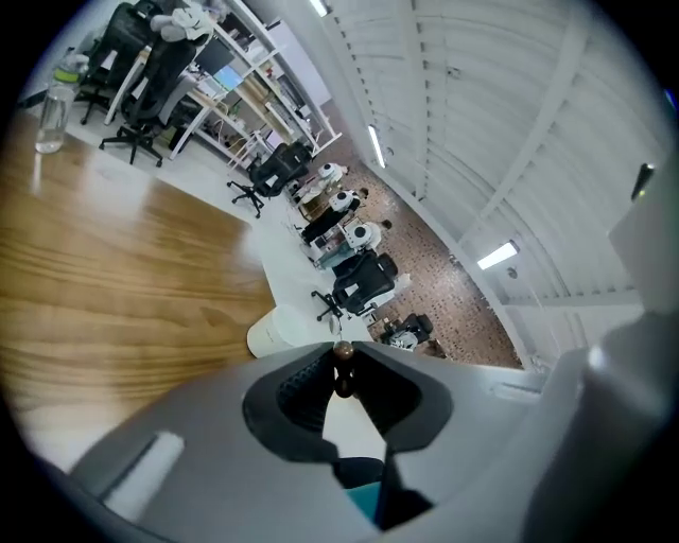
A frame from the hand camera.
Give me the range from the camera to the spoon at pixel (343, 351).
It's about 0.096 metres away.
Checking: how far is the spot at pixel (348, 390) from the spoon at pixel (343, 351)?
I'd say 0.034 metres.
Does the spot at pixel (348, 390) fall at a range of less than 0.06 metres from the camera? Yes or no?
no
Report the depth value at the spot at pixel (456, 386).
0.047 metres, roughly.
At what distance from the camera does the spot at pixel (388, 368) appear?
0.070 metres or so.
